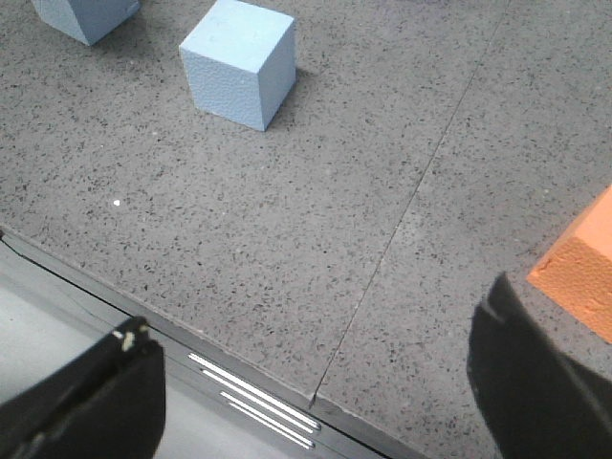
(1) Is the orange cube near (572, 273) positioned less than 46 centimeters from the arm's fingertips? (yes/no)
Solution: Yes.
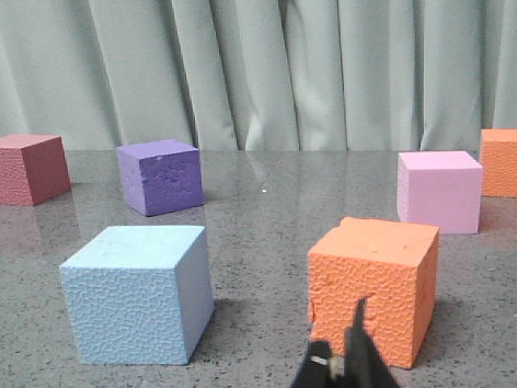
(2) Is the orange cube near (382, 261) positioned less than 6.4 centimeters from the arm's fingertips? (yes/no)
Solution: No.
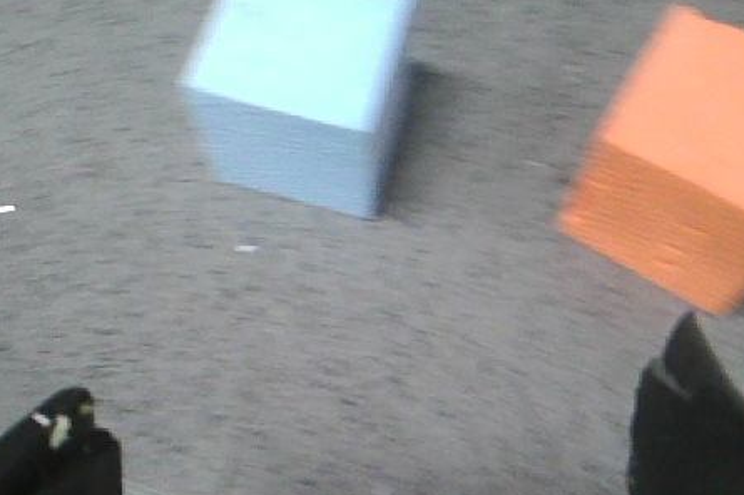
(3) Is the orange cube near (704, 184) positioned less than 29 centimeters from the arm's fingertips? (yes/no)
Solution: Yes.
